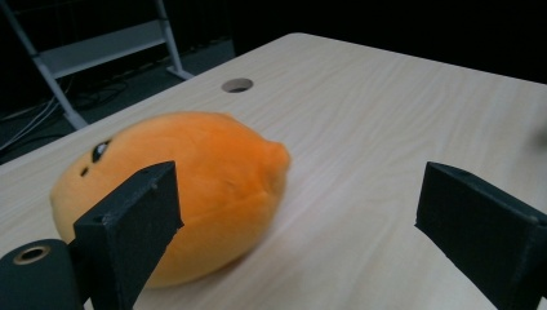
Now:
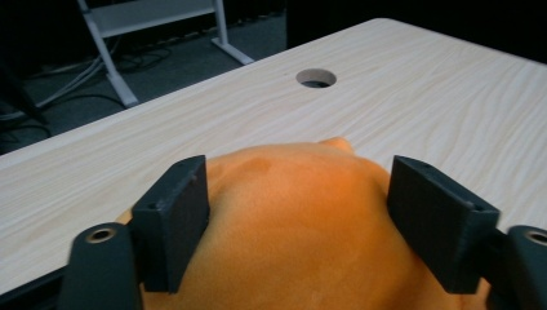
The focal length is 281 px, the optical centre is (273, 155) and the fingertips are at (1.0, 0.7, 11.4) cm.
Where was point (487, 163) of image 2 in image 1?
[355, 126]
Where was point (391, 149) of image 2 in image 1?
[287, 127]
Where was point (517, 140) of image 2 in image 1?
[379, 108]
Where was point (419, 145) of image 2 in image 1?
[309, 121]
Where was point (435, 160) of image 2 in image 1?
[318, 130]
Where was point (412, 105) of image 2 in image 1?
[308, 95]
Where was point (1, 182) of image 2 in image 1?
out of view
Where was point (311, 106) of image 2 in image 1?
[230, 107]
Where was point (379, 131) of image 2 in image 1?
[281, 116]
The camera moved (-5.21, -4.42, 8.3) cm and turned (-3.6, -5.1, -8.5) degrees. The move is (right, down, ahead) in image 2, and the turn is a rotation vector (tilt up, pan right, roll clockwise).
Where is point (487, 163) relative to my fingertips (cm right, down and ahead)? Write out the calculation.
In image 1: (355, 126)
Lens distortion: small
With the camera's turn undone = (355, 126) rotated by (3.6, 5.1, 8.5) degrees = (388, 122)
Shift in x = 388 − 487 = -99 px
Pixels from centre = 388 − 273 = 115 px
Depth = (focal length × move right − pixels from centre × move ahead) ÷ shift = (281 × (-5.21) − 115 × 8.3) ÷ (-99) = (-1464.01 − 954.5) ÷ (-99) = -2418.51 ÷ (-99) = 24.4 cm
Right of the camera ≈ 18.8 cm
Down from the camera ≈ 0.7 cm
From the fingertips = (right, down, depth) − fingertips = (18.8, 0.7, 24.4) − (1.0, 0.7, 11.4) = (17.8, 0.0, 13.0) cm
Is that point where the fingertips would close? no
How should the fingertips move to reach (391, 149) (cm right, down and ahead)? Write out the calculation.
In image 1: (287, 127)
Lens distortion: small
With the camera's turn undone = (287, 127) rotated by (3.6, 5.1, 8.5) degrees = (318, 113)
Shift in x = 318 − 391 = -73 px
Pixels from centre = 318 − 273 = 45 px
Depth = (focal length × move right − pixels from centre × move ahead) ÷ shift = (281 × (-5.21) − 45 × 8.3) ÷ (-73) = (-1464.01 − 373.5) ÷ (-73) = -1837.51 ÷ (-73) = 25.2 cm
Right of the camera = (x − centre x) × depth ÷ focal length = (391 − 273) × 25.2 ÷ 281 = 10.6 cm
Down from the camera = (y − centre y) × depth ÷ focal length = (149 − 155) × 25.2 ÷ 281 = -0.5 cm
From the fingertips = (right, down, depth) − fingertips = (10.6, -0.5, 25.2) − (1.0, 0.7, 11.4) = (9.6, -1.2, 13.8) cm
Is that point where the fingertips would close? no
